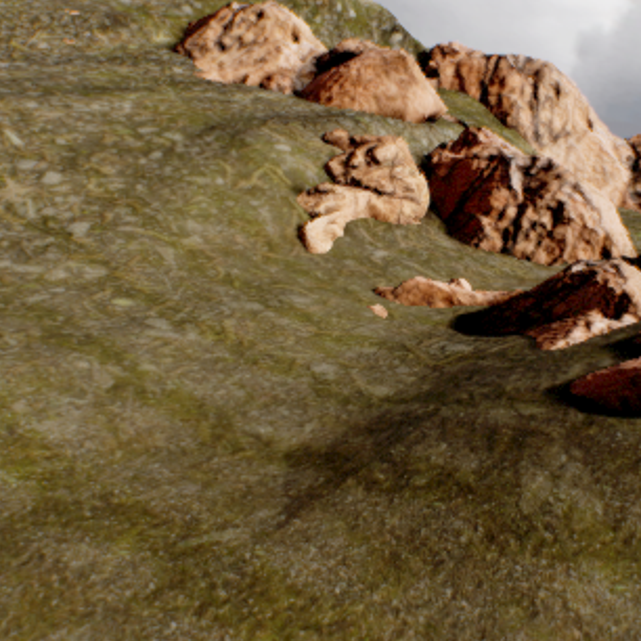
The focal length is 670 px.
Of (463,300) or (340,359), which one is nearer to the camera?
(340,359)

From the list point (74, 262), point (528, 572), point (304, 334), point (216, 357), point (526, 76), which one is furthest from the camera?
point (526, 76)

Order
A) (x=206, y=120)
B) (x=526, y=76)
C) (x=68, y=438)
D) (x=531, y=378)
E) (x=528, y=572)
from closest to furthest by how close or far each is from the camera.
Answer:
(x=528, y=572) → (x=68, y=438) → (x=531, y=378) → (x=206, y=120) → (x=526, y=76)

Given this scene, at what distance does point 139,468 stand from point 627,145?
65404 millimetres

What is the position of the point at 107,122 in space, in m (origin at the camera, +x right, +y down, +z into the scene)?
(-9.61, -9.33, 33.48)

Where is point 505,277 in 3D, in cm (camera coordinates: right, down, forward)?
(848, -196, 2934)

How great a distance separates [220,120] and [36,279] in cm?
1735

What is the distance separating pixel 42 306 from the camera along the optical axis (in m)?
19.4

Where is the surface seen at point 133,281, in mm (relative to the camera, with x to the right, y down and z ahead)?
(-5551, -1223, 21973)

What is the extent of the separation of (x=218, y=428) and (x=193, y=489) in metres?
2.34

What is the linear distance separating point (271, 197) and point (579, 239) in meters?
15.4

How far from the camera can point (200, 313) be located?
800 inches

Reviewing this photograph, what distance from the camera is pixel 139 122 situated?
34144 mm

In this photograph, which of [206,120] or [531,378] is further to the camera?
[206,120]

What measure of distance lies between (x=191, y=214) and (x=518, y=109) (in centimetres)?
4343

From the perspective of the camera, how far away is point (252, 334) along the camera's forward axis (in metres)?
19.4

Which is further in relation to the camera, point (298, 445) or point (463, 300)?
point (463, 300)

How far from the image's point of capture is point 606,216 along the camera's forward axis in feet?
108

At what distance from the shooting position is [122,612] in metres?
9.24

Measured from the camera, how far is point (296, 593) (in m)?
9.38

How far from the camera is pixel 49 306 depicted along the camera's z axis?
1947cm

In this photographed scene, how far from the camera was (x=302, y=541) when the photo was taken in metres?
10.3

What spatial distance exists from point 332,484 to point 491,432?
315 centimetres
